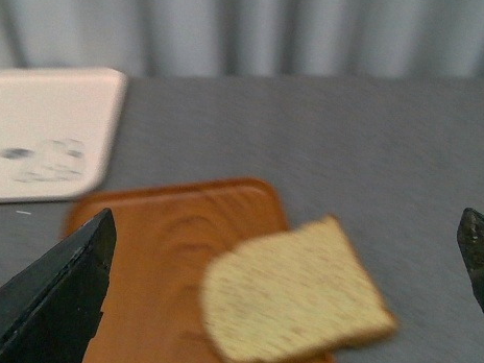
### Which way should I jog the tool to line it up with the orange wood-grain tray at (173, 228), left or right?
left

### How far in front of the tool tip does the orange wood-grain tray at (173, 228) sit along the tool axis, ignoring sideways offset (centimeters)?
23.2

### In the image seen by the wrist camera, must the arm shift upward or downward to aim at the orange wood-grain tray at (173, 228)?
down

